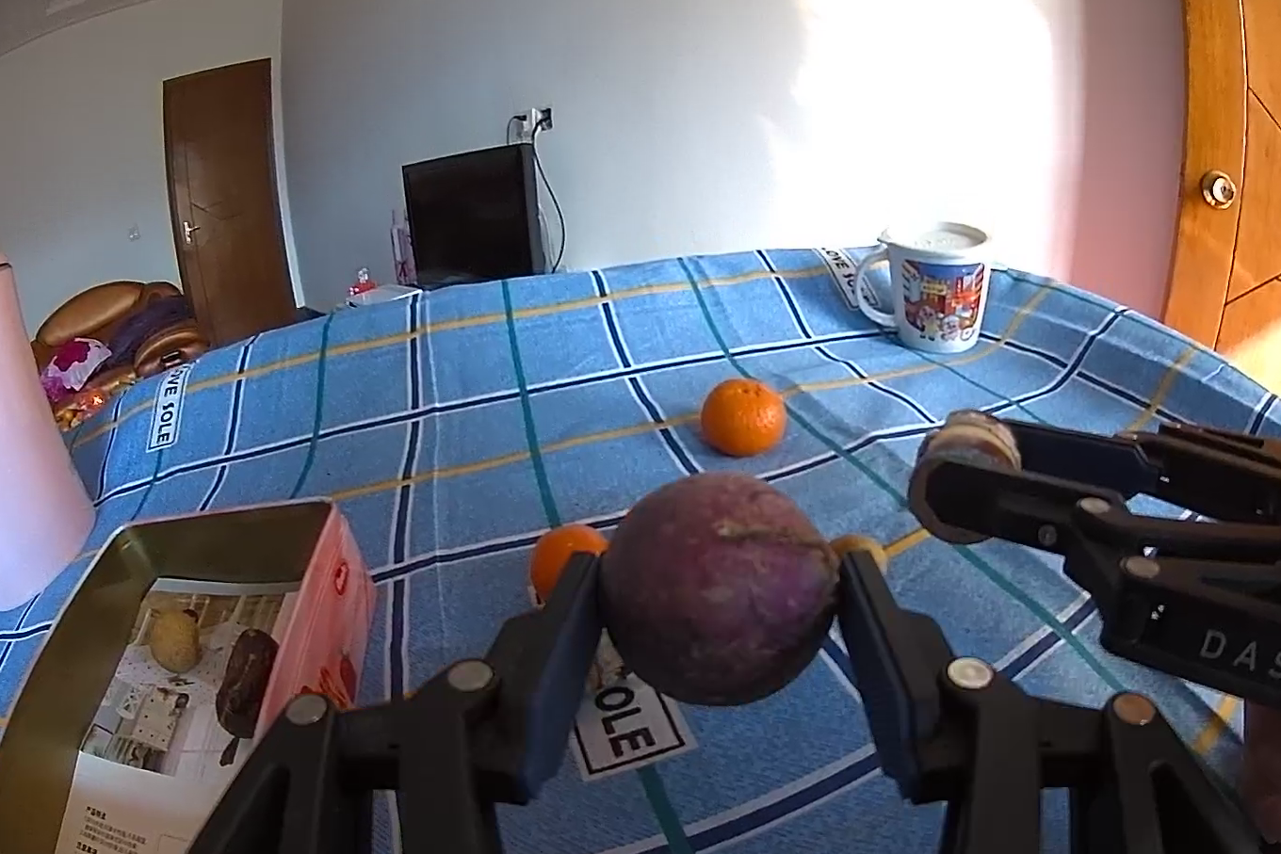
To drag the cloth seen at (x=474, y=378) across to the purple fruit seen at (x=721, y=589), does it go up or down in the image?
Down.
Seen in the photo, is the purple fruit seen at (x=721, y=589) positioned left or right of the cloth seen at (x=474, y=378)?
Right.
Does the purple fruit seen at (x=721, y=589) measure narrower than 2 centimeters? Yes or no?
No.
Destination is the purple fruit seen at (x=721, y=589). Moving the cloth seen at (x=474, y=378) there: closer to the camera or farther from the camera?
Closer.
